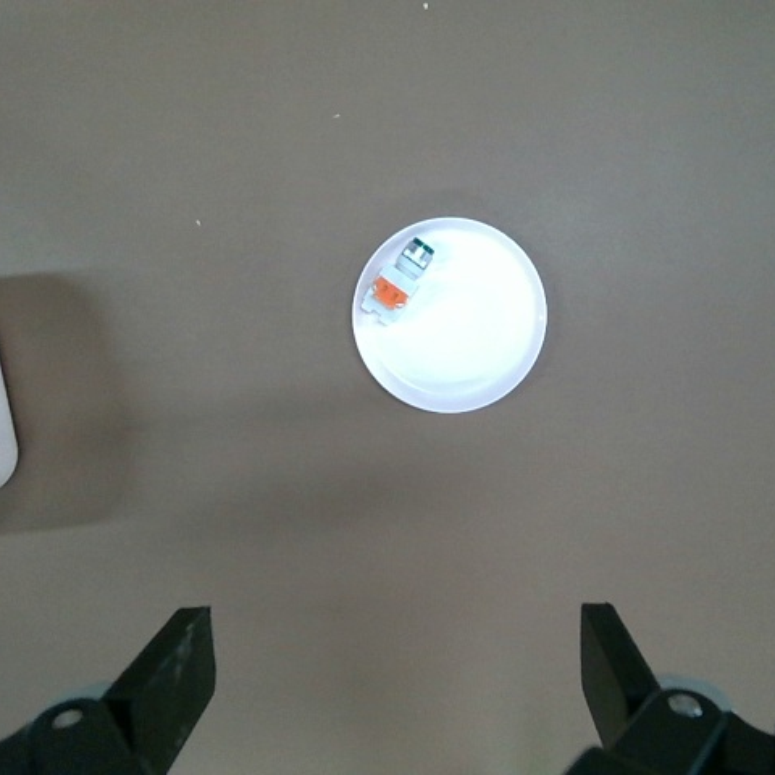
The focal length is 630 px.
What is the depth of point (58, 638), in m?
0.660
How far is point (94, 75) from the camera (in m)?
0.581
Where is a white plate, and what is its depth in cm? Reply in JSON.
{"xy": [464, 343], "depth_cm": 60.8}
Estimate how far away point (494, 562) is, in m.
0.642
